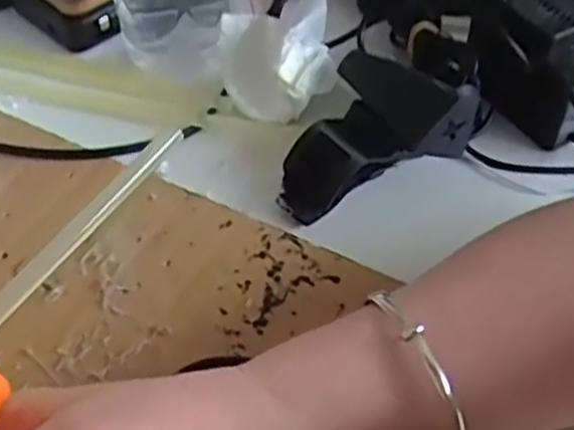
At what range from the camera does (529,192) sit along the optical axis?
380 millimetres

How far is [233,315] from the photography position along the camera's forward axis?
0.327m

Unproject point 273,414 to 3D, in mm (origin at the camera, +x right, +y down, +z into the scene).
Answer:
(-4, 61, 233)

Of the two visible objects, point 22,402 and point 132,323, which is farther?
point 132,323

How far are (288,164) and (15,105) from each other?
0.544 ft

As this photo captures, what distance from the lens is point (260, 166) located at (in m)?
0.384

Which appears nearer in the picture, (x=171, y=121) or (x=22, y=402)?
(x=22, y=402)

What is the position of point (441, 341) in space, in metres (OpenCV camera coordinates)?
(0.053, 0.043, 0.262)

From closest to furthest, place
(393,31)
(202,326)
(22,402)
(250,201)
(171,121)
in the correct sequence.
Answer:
(22,402) → (202,326) → (250,201) → (171,121) → (393,31)

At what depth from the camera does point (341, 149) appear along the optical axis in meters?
0.364

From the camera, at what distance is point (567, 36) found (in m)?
0.367

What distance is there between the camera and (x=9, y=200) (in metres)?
0.376

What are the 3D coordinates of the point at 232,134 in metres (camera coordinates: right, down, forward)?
(-0.029, -0.043, 0.403)

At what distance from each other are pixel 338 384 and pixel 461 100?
6.31 inches

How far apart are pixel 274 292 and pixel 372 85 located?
11.8cm

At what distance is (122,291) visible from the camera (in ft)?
1.108

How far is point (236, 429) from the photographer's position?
0.227 meters

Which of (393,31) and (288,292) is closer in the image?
(288,292)

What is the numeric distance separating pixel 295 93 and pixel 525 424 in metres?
0.198

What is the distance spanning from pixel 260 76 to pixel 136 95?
77 millimetres

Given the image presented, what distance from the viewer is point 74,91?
1.432 feet

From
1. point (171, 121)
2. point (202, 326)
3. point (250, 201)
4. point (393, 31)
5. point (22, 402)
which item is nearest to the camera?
point (22, 402)
